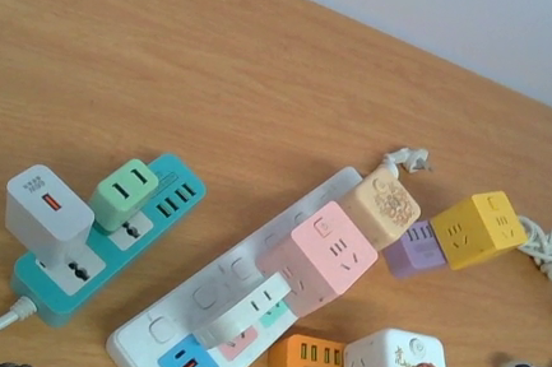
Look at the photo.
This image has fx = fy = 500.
(1) Suppose the white plug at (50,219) is moved to where the yellow cube at (481,227) now sits. Which way does it go in the image, left or right?
Solution: right
(2) After swapping the yellow cube at (481,227) with the white plug, is the yellow cube at (481,227) on the left or right side of the white plug, as seen by the camera?
Solution: left
(3) If a flash went off at the camera, which object would its light reach last, the yellow cube at (481,227) or the white plug?
Solution: the yellow cube
